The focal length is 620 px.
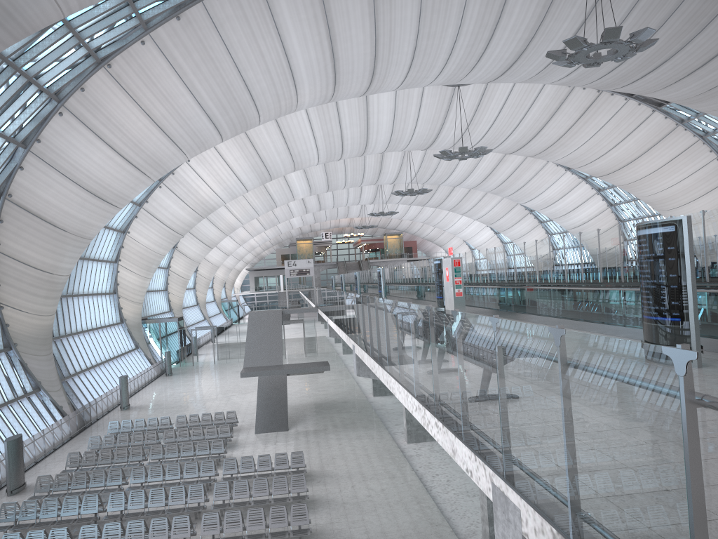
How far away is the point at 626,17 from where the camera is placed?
94.0 ft

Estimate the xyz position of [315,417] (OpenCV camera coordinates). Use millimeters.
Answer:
(-2045, 6922, 29022)

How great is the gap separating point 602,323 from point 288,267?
22941 mm

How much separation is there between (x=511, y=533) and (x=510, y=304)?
540 inches

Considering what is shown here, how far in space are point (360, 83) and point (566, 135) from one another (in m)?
23.4

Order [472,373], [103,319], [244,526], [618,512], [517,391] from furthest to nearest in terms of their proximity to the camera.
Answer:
[103,319] > [244,526] > [472,373] > [517,391] > [618,512]

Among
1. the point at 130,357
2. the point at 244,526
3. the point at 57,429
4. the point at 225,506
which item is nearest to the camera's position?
the point at 244,526

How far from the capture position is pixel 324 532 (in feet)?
51.6

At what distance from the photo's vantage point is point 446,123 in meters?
46.9

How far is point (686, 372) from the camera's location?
6.84ft

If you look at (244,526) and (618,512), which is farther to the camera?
(244,526)

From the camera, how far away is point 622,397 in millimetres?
2497

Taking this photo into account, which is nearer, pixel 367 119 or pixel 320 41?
pixel 320 41

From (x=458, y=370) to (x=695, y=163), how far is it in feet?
167

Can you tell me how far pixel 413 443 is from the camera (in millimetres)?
23823

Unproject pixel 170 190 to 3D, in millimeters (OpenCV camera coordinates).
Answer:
(-13224, -5541, 43676)

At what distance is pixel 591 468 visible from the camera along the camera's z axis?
9.19 ft

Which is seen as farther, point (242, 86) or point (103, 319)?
point (103, 319)

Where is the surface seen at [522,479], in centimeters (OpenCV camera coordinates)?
(97, 125, 369)

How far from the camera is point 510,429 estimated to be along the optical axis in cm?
384

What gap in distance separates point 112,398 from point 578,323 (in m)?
29.3

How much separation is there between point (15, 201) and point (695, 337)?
26068 millimetres

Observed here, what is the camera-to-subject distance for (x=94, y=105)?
81.9 feet
